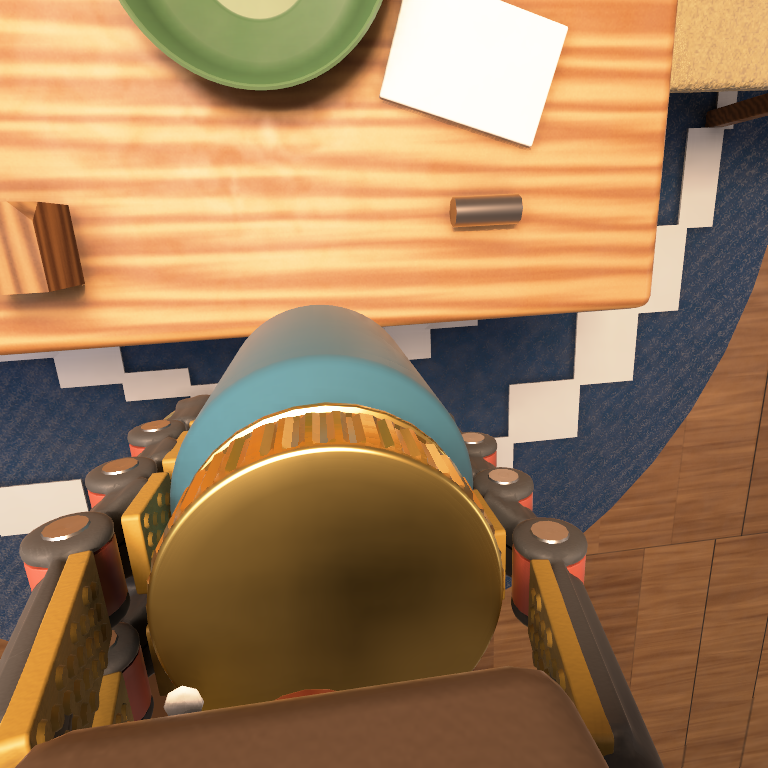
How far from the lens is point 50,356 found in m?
1.12

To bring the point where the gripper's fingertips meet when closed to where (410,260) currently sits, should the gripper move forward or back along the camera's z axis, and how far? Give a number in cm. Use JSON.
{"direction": "forward", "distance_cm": 28.1}

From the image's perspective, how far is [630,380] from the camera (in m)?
1.31

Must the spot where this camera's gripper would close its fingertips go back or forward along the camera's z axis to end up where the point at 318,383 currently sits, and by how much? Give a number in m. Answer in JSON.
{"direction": "back", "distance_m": 0.063}

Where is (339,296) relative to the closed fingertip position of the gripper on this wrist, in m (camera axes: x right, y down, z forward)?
(-0.019, -0.102, 0.282)

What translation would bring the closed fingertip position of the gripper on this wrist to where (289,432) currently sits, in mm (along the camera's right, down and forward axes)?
(4, -19, -83)

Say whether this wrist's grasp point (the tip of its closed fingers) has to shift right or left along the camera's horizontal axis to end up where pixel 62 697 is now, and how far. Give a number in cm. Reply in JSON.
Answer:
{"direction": "left", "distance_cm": 2.3}

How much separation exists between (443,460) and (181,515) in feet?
0.14

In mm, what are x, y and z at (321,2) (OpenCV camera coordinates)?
(-45, -275, 377)

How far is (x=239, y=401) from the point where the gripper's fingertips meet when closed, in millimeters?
67

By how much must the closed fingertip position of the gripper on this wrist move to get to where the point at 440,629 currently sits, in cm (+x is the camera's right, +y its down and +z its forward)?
(2.8, 1.4, -7.8)

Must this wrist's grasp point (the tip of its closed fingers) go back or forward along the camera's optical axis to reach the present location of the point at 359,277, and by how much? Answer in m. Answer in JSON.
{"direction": "forward", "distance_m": 0.280}

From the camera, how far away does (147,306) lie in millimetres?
430

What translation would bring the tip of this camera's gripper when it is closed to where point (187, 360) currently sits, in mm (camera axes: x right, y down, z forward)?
(-422, -80, 1007)

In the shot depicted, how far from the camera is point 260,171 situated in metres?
0.41

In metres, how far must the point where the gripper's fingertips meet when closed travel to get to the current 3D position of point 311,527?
0.09

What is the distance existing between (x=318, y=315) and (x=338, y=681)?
4.04 inches

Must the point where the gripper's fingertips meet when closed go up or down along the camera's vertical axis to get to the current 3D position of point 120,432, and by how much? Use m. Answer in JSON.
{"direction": "down", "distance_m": 0.084}

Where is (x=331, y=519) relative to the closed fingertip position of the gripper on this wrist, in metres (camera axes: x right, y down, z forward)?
(0.011, -0.007, -0.086)

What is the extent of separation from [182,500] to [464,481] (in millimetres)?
45
